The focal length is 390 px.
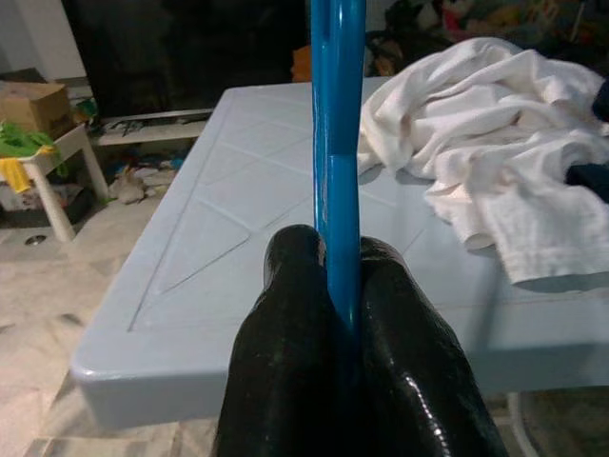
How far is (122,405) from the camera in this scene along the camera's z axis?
21.0 cm

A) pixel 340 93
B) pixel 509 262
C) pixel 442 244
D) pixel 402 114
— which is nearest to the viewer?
pixel 340 93

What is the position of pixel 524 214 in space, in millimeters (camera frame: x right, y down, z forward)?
(141, -10, 246)

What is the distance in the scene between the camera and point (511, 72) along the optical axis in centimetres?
32.5

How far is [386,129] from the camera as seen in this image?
0.361m

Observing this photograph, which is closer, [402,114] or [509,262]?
[509,262]

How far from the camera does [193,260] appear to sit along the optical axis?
28.2 centimetres

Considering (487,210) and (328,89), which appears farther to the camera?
(487,210)

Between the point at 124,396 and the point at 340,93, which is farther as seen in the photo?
the point at 124,396

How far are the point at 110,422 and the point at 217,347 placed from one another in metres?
0.077

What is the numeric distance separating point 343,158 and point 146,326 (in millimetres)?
197

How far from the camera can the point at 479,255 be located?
0.885ft

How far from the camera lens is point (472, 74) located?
1.105 feet

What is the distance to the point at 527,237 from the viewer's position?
239mm

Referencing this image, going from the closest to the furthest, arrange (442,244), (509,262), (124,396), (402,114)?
(124,396) < (509,262) < (442,244) < (402,114)

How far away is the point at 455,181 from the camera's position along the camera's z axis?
31.8 centimetres

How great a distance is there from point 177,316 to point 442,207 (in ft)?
0.703

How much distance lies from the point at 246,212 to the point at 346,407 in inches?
11.29

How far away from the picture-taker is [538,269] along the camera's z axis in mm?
230

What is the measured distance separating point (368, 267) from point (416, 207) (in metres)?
0.273

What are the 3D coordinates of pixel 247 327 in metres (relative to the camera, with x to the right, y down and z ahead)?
(-0.010, 0.016, 0.064)

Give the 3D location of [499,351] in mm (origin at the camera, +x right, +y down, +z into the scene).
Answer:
(103, 65, 204)

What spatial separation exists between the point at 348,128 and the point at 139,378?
0.186 m
